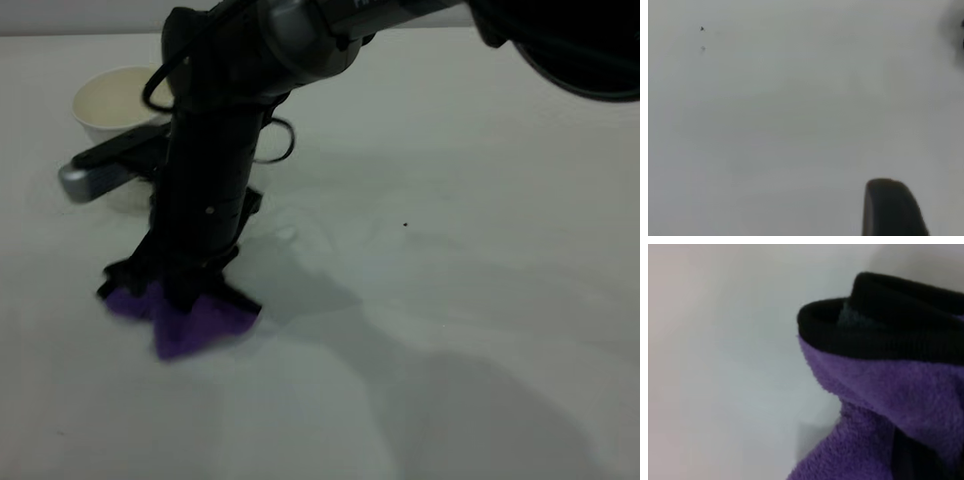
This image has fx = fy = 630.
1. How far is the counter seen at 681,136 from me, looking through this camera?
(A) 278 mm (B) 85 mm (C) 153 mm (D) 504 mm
D
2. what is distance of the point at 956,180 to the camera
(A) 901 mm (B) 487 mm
B
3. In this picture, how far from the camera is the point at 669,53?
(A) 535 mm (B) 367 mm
A
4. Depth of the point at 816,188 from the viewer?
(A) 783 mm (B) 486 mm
B
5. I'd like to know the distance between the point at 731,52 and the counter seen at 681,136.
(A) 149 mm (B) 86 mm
B
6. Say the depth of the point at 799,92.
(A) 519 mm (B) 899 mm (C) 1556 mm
A
